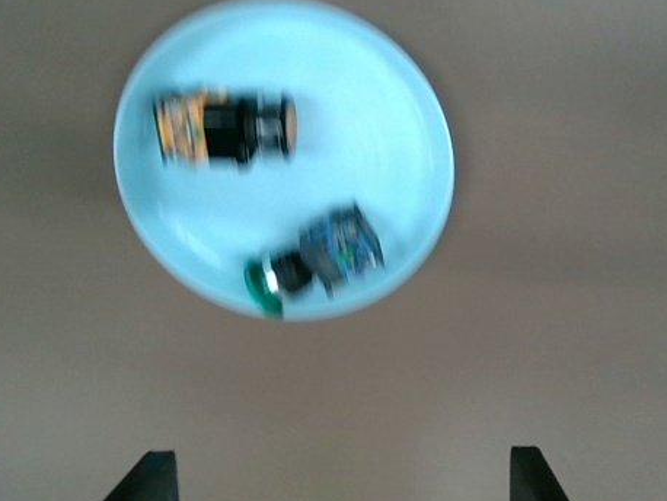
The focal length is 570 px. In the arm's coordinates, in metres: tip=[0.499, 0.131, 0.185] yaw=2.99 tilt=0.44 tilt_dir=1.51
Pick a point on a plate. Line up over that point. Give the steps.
Plate: at (373, 150)
Spot straight below the gripper: (349, 182)
Offset right in the picture ~ 0.015 m
Offset up in the picture ~ 0.019 m
Picture right, in the arm's axes = (cos(yaw), sin(yaw)) = (cos(2.99), sin(2.99)) = (-0.989, 0.151)
Picture up, in the arm's axes = (-sin(yaw), cos(yaw)) = (-0.151, -0.989)
Move = offset right * picture right + offset up * picture up = 0.015 * (-0.989, 0.151) + 0.019 * (-0.151, -0.989) = (-0.018, -0.017) m
Goal = tip + move = (0.499, 0.131) + (-0.018, -0.017) = (0.481, 0.114) m
Distance to move = sqrt((-0.018)**2 + (-0.017)**2) = 0.025 m
Lined up already (within 0.02 m)? 0.025 >= 0.02, so no
